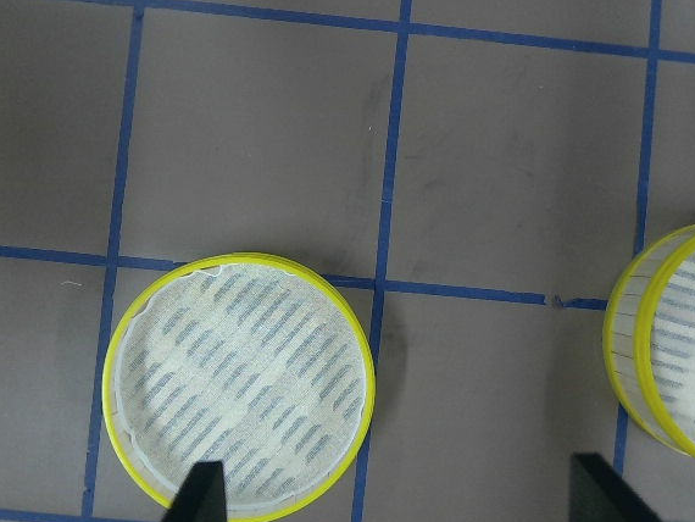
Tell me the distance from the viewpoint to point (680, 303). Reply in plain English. About 49.8 centimetres.
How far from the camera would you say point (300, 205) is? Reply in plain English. Somewhere near 51.7 centimetres.
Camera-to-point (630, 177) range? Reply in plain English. It's 52.3 centimetres away.
